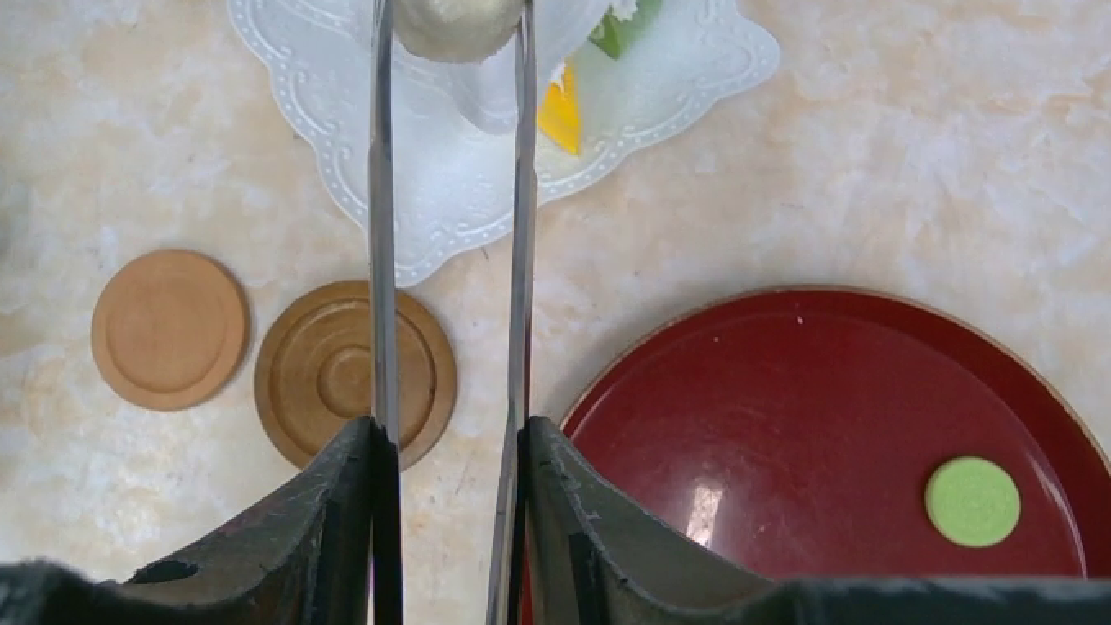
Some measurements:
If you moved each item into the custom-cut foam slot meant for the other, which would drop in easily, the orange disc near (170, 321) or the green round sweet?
the green round sweet

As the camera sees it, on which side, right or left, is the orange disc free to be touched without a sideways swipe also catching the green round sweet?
left

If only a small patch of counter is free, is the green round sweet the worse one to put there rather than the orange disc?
no

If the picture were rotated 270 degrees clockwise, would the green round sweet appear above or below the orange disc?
above

